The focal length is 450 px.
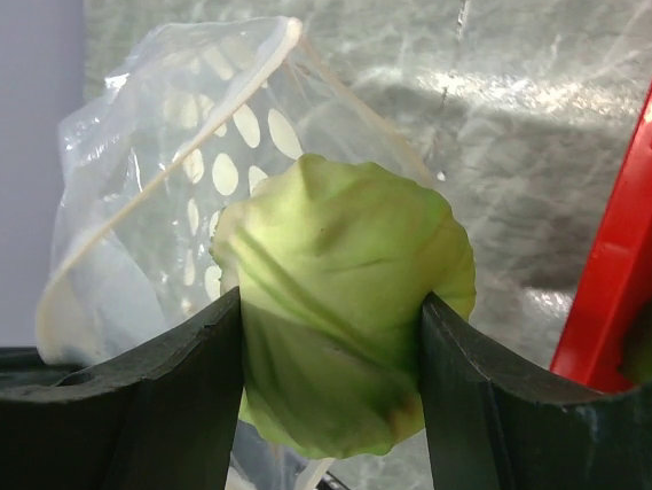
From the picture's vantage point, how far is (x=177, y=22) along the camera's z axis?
16.72 inches

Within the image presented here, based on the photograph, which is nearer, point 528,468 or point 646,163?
point 528,468

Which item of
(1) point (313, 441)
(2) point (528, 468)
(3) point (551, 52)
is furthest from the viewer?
(3) point (551, 52)

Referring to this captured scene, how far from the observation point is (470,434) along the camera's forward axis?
76mm

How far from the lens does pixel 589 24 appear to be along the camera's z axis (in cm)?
20.3

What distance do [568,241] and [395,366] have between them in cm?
14.6

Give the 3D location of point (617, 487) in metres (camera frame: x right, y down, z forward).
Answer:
(0.027, 0.022, 0.039)

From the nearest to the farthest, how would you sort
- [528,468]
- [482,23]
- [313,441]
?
1. [528,468]
2. [313,441]
3. [482,23]

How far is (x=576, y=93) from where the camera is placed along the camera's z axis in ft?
0.692

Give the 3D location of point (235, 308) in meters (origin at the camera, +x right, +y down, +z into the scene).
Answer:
(-0.025, 0.018, 0.127)

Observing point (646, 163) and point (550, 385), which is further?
point (646, 163)

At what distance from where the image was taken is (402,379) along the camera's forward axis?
0.127 meters

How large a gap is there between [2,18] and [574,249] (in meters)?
0.637

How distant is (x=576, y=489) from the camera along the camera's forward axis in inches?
1.83

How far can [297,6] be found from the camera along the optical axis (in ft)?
1.059

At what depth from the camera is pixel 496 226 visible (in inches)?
9.70

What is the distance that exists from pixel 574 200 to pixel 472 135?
0.213 ft

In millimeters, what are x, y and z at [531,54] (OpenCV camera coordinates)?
(104, -97, 222)

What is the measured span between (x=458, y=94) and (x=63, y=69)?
543 millimetres

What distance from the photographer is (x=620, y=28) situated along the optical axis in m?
0.195

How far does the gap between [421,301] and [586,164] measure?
0.141m

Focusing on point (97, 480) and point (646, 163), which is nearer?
point (97, 480)

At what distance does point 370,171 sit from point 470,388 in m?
0.077
